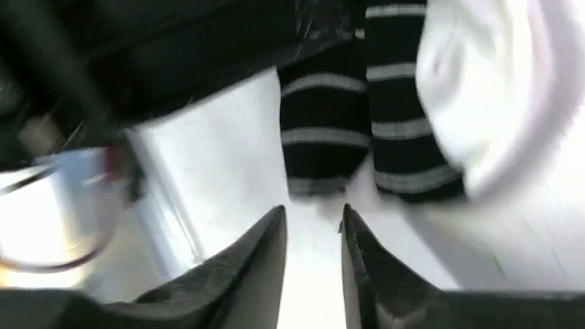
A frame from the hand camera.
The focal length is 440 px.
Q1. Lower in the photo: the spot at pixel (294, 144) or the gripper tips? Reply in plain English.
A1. The gripper tips are lower in the photo.

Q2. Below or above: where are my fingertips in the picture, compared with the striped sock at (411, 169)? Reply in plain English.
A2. The fingertips appear below the striped sock at (411, 169) in the picture.

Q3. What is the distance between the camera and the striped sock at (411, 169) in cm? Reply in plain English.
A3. That's 13.8 cm.

